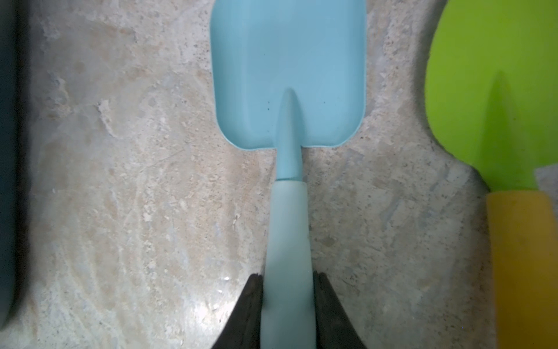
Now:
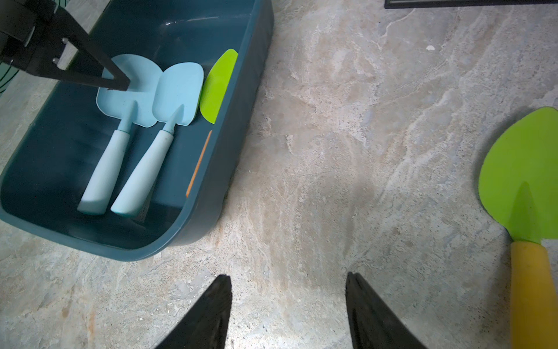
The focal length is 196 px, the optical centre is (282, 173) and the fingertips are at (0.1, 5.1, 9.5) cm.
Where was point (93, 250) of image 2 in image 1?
out of view
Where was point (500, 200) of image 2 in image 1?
[464, 122]
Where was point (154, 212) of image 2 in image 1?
out of view
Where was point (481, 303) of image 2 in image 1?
[447, 305]
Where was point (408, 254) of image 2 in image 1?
[329, 259]
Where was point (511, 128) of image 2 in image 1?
out of view
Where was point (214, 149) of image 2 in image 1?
out of view
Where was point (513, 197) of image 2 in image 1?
[484, 108]
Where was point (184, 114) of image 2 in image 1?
out of view
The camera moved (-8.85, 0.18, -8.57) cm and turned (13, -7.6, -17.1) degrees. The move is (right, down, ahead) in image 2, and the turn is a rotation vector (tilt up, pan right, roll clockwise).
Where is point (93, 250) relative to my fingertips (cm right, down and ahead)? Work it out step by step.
Same point in image 1: out of view, so can't triangulate
Depth by eye ≈ 15.0 cm
Right of the camera ≈ -14.5 cm
Down from the camera ≈ 5.5 cm
Offset = (right, down, depth) - fingertips = (-14.5, 5.5, 15.0) - (0.1, 5.1, 9.5) = (-14.6, 0.4, 5.5) cm
Would the fingertips close on that exact spot? no
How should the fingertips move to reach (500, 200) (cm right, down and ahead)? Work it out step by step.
Same point in image 1: (464, 122)
Lens distortion: small, but non-square pixels can throw off triangulation
Depth by eye ≈ 15.9 cm
Right of the camera ≈ 17.8 cm
Down from the camera ≈ 2.0 cm
Offset = (right, down, depth) - fingertips = (17.8, 2.0, 15.9) - (0.1, 5.1, 9.5) = (17.7, -3.1, 6.4) cm
Would the fingertips close on that exact spot? no
